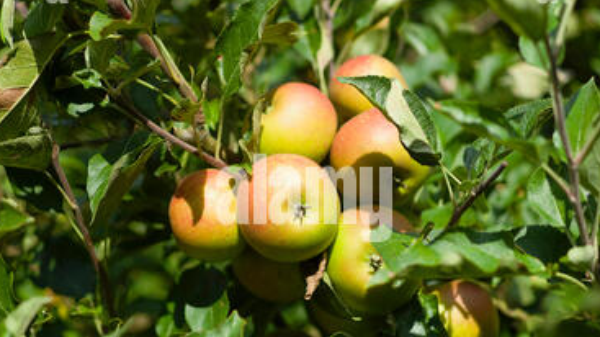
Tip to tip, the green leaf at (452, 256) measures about 8.9 centimeters.
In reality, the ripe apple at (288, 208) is 7.0 centimeters wide.
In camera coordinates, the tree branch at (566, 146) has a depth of 63.1 centimeters.
